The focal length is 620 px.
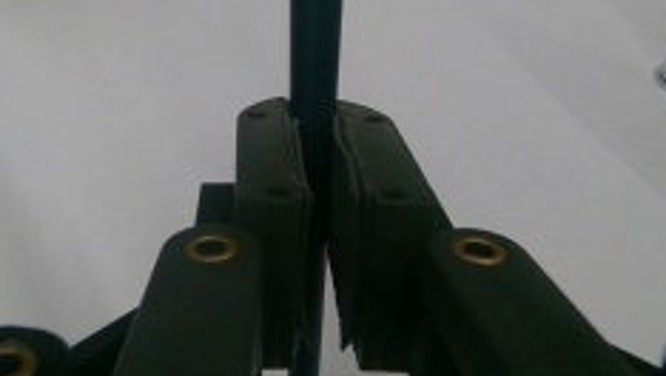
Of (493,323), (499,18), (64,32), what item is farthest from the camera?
(499,18)

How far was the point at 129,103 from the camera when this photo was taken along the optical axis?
19.9 centimetres

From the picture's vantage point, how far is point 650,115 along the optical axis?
0.241m

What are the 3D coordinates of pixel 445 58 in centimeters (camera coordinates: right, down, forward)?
(4.2, -4.9, 23.8)

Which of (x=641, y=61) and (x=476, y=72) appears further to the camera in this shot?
(x=641, y=61)

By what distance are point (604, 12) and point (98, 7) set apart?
208 millimetres

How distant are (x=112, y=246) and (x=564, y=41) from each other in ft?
0.630

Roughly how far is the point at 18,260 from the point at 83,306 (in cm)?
2.3

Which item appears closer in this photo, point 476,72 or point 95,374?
point 95,374

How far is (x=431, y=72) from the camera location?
0.232 meters

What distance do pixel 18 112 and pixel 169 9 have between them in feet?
0.227

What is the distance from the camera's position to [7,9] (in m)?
0.209

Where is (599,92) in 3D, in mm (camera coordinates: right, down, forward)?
(99, -36, 243)

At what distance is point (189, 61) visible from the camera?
213 millimetres

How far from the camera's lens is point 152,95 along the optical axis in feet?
0.664

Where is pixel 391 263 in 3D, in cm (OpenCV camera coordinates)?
(0.7, 0.9, 7.6)

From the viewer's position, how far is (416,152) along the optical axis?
0.211 metres

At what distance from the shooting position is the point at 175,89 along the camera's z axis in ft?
0.673

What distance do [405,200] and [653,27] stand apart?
244 mm

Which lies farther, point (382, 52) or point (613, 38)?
point (613, 38)

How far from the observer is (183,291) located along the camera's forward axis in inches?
2.43

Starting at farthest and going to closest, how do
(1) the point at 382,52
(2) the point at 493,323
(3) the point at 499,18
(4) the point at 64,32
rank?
(3) the point at 499,18 > (1) the point at 382,52 > (4) the point at 64,32 > (2) the point at 493,323

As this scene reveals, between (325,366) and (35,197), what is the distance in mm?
96
